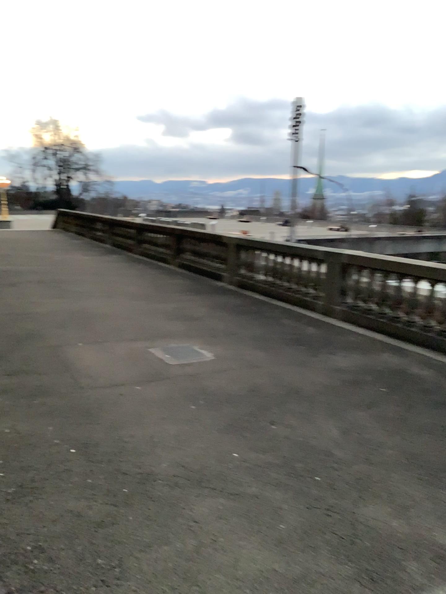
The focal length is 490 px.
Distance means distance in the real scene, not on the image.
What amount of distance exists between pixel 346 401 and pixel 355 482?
1.33 meters

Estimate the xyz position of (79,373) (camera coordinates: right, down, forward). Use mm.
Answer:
(-1376, 800, 4754)

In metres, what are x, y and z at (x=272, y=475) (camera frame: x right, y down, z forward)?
(0.32, 1.18, 3.15)

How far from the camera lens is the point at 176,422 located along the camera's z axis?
383 centimetres

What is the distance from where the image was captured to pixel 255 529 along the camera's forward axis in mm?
2627

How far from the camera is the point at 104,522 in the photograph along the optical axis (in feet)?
8.55

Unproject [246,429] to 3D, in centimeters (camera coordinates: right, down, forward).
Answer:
(18, 106, 378)

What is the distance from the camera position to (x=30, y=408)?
12.9 feet

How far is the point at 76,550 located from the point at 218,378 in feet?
8.43

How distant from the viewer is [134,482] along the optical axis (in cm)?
298

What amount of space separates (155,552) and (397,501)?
1.48m

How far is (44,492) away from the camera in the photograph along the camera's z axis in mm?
2840

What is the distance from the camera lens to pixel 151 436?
3.58 metres

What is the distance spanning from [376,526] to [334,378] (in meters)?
2.32

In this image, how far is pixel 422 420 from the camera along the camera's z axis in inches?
163

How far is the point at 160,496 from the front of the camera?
286cm
